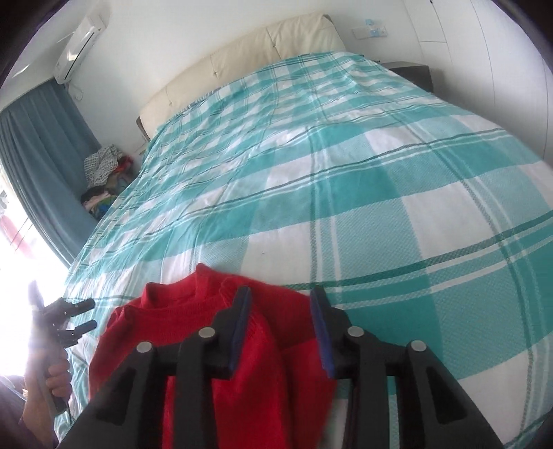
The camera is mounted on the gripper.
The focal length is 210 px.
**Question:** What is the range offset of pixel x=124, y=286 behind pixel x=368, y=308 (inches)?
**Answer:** 6.6

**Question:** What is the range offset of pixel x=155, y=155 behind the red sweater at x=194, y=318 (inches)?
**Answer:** 38.2

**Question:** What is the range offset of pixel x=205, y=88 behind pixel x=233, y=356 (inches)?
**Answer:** 39.2

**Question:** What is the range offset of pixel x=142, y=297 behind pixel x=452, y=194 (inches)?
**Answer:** 4.0

